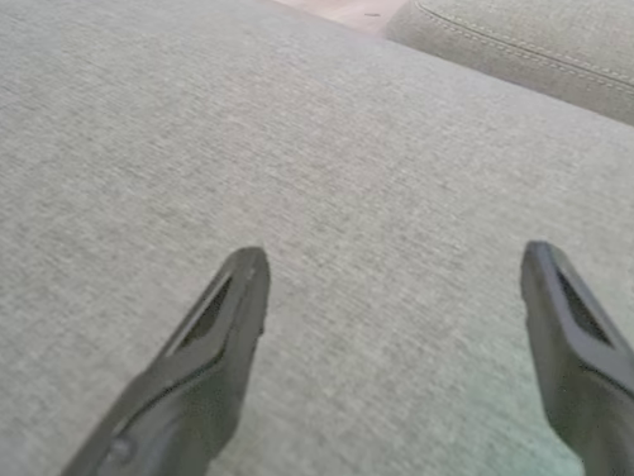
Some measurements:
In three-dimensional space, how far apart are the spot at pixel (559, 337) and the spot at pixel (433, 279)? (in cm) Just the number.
5.8

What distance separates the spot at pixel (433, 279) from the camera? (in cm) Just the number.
14.1

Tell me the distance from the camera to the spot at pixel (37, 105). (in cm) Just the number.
18.7

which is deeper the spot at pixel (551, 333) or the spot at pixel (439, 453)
spot at pixel (439, 453)

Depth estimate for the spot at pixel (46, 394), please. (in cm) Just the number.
11.3

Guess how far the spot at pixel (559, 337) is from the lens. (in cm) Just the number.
8.3

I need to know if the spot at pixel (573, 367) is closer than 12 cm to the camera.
yes

